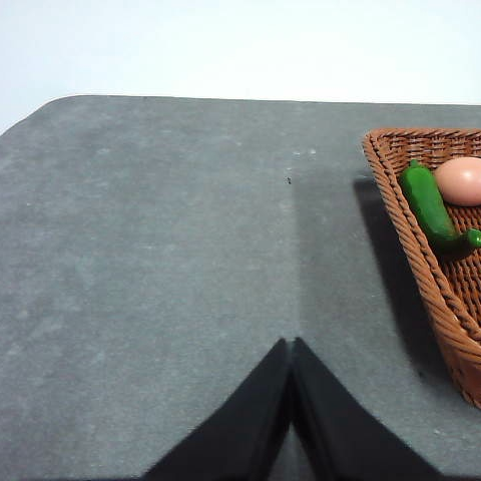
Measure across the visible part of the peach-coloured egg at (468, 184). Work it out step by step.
Real span ≈ 4.4 cm
Endpoints: (468, 156), (468, 205)
Span in pixels = 205 − 156 = 49 px
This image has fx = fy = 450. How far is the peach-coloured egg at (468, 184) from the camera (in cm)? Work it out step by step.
Depth = focal length × real span / span in pixels = 450 × 4.4 / 49 = 40.4 cm
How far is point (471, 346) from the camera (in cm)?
20.2
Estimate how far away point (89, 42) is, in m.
0.655
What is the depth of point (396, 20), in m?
0.660
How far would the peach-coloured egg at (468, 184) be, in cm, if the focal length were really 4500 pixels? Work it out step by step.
Depth = focal length × real span / span in pixels = 4500 × 4.4 / 49 = 404.1 cm
